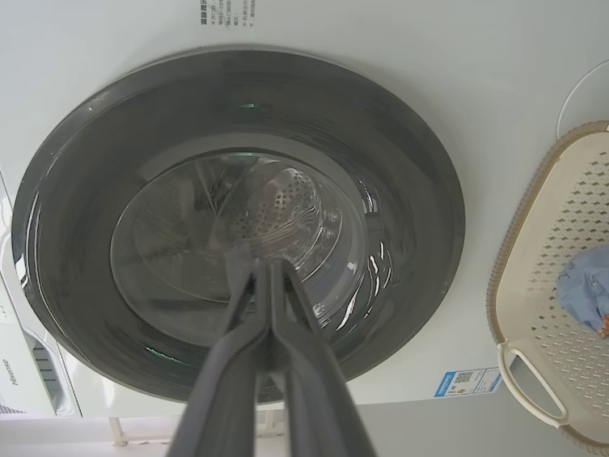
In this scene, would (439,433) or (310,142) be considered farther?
(439,433)

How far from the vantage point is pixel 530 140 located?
0.431 meters

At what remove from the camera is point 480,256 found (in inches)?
20.12

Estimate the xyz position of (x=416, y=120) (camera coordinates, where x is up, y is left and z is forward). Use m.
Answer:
(0.090, -0.093, 0.343)

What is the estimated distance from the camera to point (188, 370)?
0.508 m

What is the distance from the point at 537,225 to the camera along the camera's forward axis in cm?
48.1

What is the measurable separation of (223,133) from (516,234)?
35.7cm

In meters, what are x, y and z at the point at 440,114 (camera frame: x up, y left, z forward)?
(0.110, -0.129, 0.395)

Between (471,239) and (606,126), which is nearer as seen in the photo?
(606,126)

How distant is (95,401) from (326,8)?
0.574 metres

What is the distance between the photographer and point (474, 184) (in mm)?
449

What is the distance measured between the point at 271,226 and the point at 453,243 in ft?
0.656

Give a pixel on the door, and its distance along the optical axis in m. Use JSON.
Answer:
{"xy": [405, 183], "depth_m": 0.386}

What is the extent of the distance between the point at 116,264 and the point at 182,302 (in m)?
0.105

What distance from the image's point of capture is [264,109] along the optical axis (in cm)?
32.2

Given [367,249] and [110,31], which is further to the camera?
[367,249]

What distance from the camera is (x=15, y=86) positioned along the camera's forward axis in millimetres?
303

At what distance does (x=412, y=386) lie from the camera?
0.633 metres
